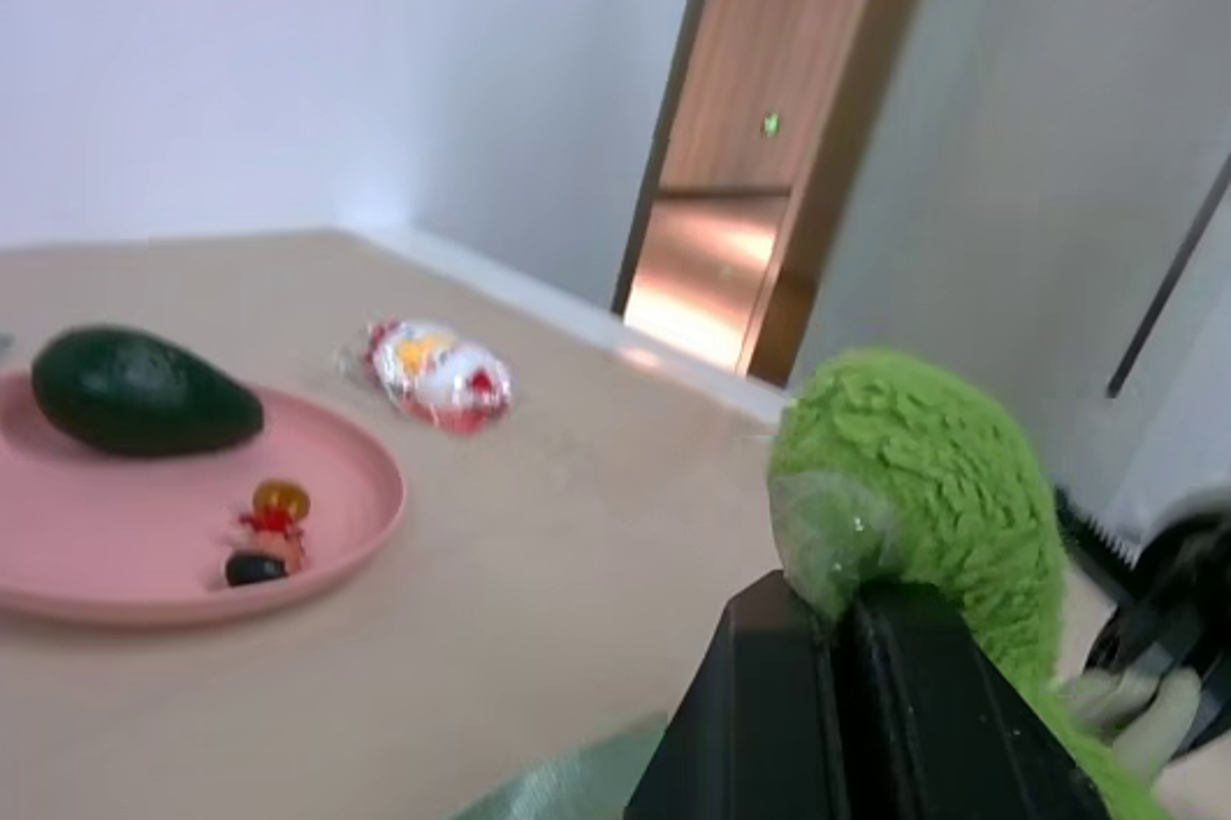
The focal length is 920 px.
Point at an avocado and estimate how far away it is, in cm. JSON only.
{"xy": [130, 394], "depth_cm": 35.9}
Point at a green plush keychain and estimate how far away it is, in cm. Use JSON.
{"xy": [905, 476], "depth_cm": 8.8}
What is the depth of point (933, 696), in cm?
6.9
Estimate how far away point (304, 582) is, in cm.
34.7
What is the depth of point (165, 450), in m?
0.380
